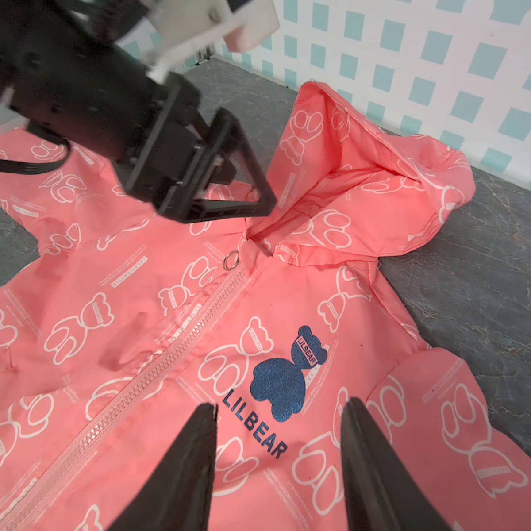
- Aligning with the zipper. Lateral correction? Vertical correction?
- 150 millimeters to the left and 135 millimeters down
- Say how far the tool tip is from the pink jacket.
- 256 millimeters
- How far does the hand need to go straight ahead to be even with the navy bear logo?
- 112 millimeters
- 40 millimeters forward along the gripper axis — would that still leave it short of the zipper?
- Yes
